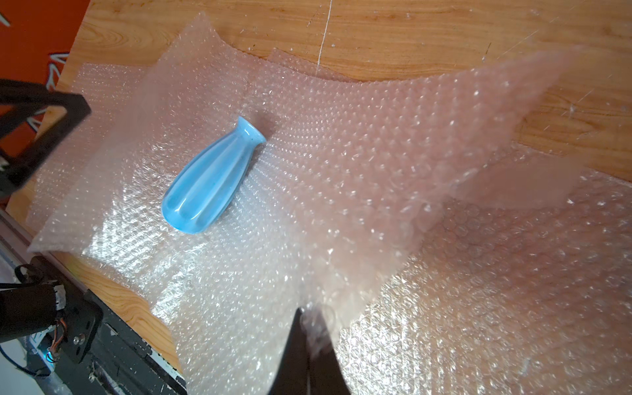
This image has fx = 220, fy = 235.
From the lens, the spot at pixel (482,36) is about 21 cm away.
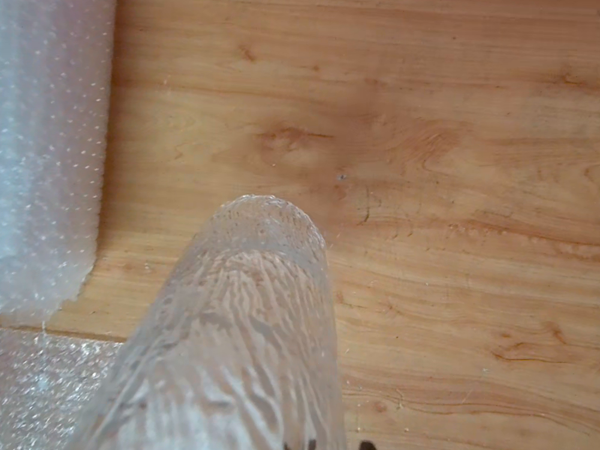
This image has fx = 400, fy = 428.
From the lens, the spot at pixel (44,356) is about 36 cm away.
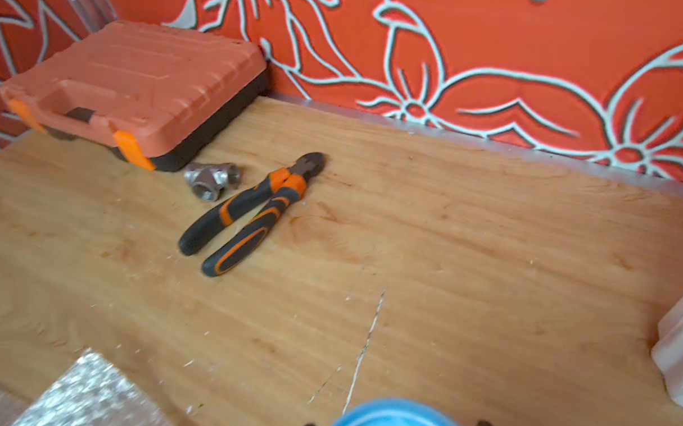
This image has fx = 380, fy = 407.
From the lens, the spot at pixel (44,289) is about 38 cm away.
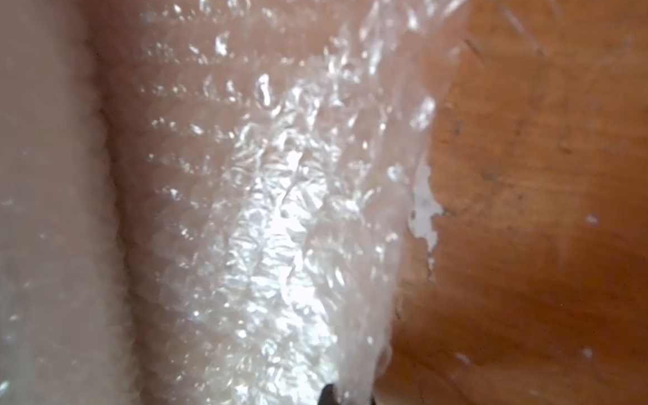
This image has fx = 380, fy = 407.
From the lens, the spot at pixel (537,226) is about 7 cm away.
